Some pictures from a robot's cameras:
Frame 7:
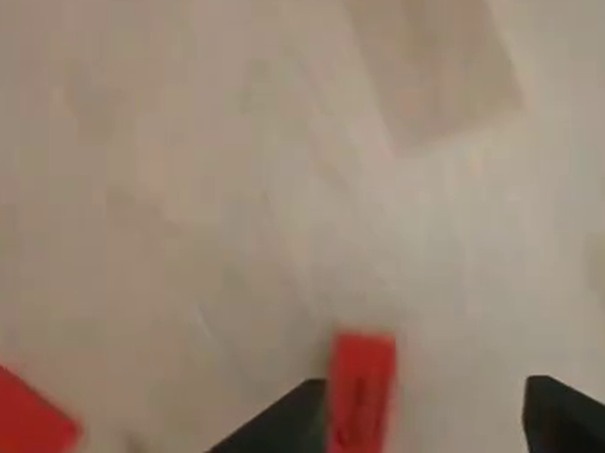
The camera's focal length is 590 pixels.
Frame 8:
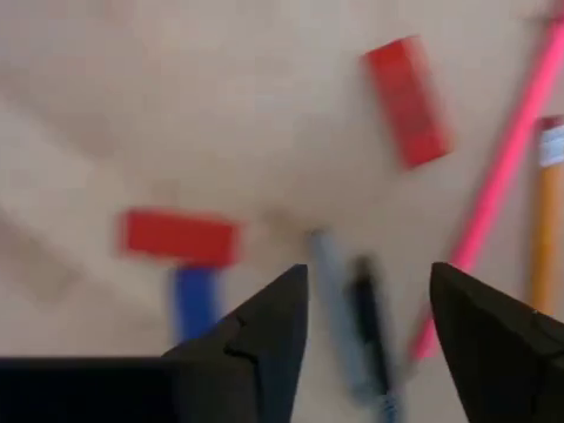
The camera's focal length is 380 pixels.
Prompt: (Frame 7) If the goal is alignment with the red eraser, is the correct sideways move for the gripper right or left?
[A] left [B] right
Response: A

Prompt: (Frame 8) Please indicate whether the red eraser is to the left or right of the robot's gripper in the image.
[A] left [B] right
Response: B

